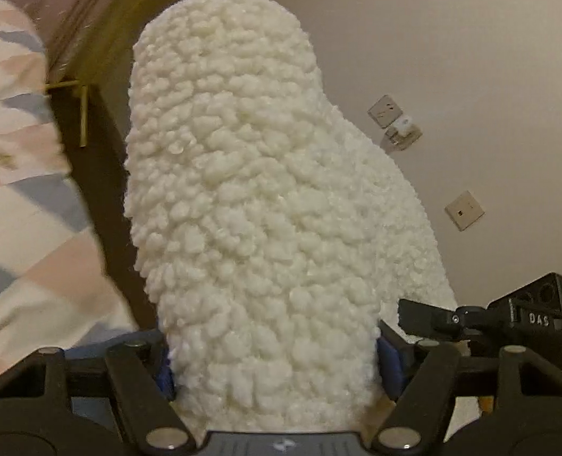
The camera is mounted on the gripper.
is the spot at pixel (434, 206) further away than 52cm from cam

yes

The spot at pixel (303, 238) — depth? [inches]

~4.5in

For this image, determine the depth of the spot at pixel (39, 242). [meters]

~0.472m

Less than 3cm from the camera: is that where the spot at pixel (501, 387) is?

no

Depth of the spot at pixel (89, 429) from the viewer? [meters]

~0.059m

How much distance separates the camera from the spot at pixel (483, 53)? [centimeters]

~102.2cm

